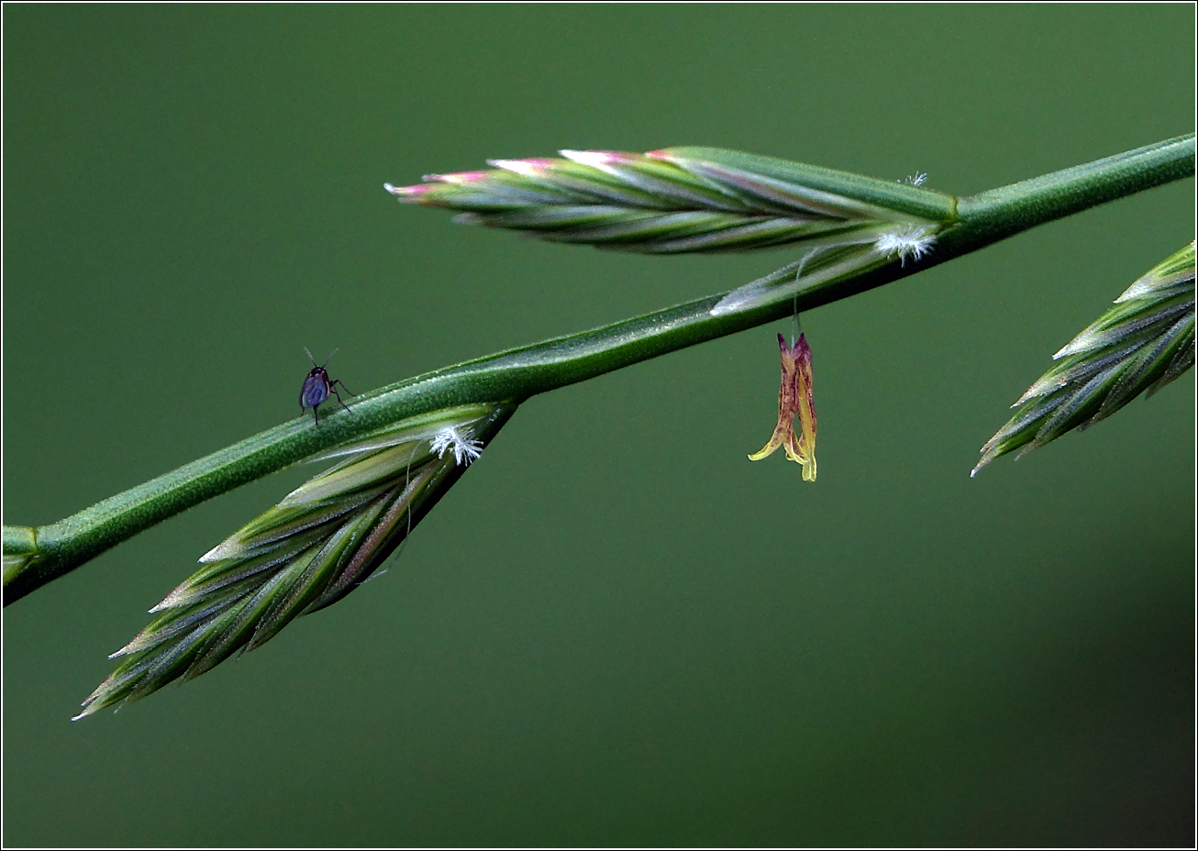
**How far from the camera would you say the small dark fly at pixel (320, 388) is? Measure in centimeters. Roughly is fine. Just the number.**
4

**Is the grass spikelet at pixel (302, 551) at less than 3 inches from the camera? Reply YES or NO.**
YES

